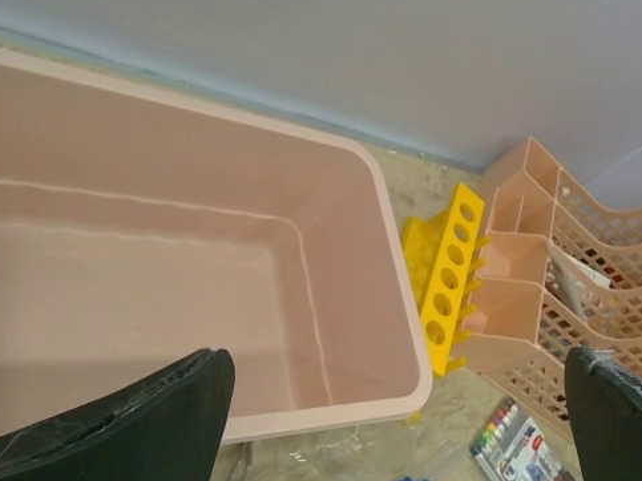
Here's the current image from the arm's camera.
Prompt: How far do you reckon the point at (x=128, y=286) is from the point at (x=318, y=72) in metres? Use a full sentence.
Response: Measured point to point, the point at (x=128, y=286) and the point at (x=318, y=72) are 0.303 meters apart.

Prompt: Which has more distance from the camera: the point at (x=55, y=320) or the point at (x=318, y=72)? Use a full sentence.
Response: Out of the point at (x=318, y=72) and the point at (x=55, y=320), the one further from the camera is the point at (x=318, y=72).

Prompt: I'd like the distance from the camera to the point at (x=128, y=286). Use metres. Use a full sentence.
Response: The camera is separated from the point at (x=128, y=286) by 0.458 meters.

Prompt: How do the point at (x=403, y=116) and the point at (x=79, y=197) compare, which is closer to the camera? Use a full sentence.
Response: In this photo, of the point at (x=403, y=116) and the point at (x=79, y=197), the one closer to the camera is the point at (x=79, y=197).

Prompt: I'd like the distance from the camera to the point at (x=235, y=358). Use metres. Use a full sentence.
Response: From the viewpoint of this photo, the point at (x=235, y=358) is 0.473 meters away.

